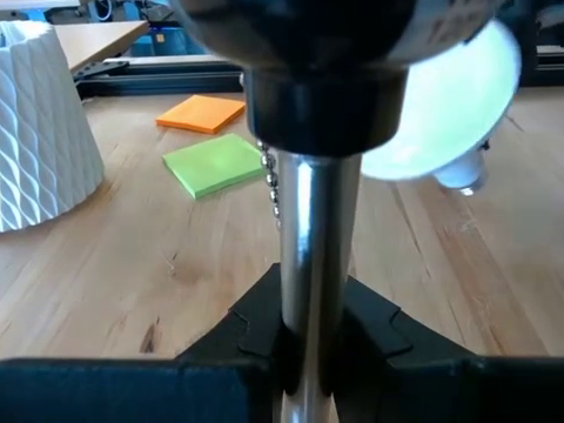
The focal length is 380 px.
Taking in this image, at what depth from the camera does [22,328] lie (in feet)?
0.683

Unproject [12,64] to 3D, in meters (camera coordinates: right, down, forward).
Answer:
(-0.164, -0.090, 0.225)

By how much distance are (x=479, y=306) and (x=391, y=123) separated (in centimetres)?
19.7

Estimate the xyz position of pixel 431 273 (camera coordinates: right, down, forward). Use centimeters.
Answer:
(9.1, 3.8, 23.3)

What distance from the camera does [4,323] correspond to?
21.1 centimetres

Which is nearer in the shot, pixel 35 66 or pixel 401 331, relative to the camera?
pixel 401 331

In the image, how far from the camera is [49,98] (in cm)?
25.4

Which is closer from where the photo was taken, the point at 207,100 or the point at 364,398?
the point at 364,398

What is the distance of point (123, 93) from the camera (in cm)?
47.1

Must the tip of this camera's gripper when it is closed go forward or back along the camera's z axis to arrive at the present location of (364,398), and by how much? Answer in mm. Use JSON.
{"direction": "back", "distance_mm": 42}

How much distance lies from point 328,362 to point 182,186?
0.860ft

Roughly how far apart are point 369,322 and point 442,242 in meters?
0.205

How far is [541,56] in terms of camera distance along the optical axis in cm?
47.0

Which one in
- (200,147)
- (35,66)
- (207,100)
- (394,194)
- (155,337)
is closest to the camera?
(155,337)

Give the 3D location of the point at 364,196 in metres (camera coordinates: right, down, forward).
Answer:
(0.064, -0.011, 0.296)

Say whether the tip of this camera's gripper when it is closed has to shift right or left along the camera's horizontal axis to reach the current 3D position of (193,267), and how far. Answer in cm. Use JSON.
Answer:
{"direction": "left", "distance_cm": 6.4}

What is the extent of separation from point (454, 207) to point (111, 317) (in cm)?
24.3

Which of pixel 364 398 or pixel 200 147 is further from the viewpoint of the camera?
pixel 200 147

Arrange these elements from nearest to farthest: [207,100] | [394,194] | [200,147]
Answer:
[394,194], [200,147], [207,100]

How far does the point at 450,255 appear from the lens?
0.801 ft

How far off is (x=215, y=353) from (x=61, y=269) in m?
0.230

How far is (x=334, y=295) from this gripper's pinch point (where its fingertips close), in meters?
0.044

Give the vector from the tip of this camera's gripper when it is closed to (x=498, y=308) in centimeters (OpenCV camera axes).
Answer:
(11.3, 3.4, 10.2)

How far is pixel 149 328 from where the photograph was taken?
207 millimetres

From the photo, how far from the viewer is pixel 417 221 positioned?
271mm

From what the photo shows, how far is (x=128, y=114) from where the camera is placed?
1.403 ft

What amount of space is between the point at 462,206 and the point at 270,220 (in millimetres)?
142
